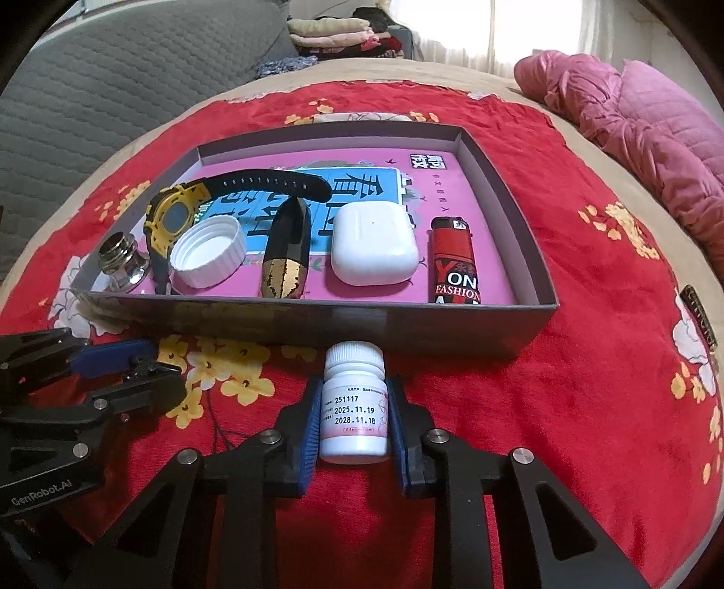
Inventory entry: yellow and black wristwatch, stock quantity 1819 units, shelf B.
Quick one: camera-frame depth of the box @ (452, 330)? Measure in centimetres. 10.6 centimetres.
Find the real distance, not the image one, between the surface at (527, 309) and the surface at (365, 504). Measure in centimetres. 9.6 centimetres.
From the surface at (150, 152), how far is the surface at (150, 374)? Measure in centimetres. 48.9 centimetres.
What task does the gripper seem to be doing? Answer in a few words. Moving a small white bottle
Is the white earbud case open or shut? Shut
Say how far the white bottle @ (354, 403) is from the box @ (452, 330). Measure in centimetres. 4.7 centimetres.
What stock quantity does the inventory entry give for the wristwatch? The entry gives a stock quantity of 1819 units.
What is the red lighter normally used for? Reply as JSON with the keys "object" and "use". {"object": "red lighter", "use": "making a flame to light things"}
